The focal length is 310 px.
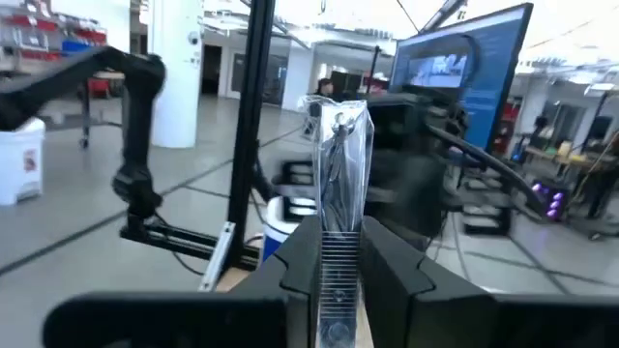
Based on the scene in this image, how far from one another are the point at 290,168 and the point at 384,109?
0.315 feet

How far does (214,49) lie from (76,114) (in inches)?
93.82

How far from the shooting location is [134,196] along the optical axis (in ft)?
2.271

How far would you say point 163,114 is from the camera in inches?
168.46

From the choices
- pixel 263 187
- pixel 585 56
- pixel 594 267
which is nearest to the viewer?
pixel 263 187

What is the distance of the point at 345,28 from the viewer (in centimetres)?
503.8

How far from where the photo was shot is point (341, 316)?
0.101 m

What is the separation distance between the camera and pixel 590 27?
4.432m

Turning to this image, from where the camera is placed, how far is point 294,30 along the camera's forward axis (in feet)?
16.755

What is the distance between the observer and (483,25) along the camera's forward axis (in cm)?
87.9

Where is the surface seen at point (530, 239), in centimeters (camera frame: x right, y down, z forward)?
(247.8, 71.1, 348.7)

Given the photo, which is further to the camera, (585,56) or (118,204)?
(585,56)

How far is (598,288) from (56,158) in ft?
17.863

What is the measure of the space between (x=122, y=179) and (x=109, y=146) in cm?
408.6

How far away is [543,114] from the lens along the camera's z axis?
4818 millimetres

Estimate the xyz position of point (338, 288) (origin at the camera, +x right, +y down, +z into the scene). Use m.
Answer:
(0.010, 0.036, 0.101)

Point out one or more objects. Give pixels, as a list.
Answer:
- clear sachet (338, 159)

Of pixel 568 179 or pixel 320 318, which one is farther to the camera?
pixel 568 179
